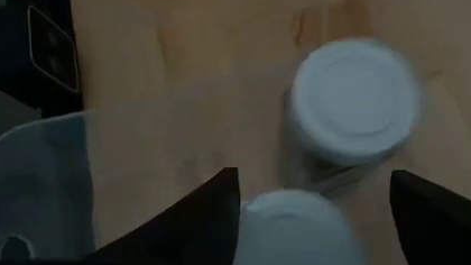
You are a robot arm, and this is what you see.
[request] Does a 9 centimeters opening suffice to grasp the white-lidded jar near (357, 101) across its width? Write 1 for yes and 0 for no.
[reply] 1
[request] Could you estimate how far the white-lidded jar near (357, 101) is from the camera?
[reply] 13 centimeters from the camera.
